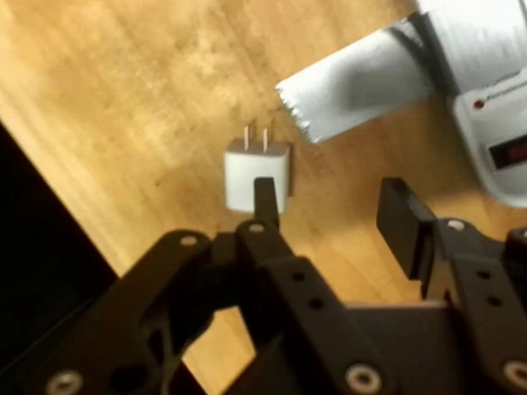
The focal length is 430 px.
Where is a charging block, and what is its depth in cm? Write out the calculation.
Pixel: (241, 181)
Endpoints: (224, 169), (289, 171)
Size in the image = sqrt((289 - 224)^2 + (171 - 169)^2) = 65 px
True size: about 4.2 cm
Depth = focal length * true size / size in the image = 430 * 4.2 / 65 = 27.8 cm
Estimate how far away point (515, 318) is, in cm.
8.1
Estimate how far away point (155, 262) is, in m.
0.106
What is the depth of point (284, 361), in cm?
8.0
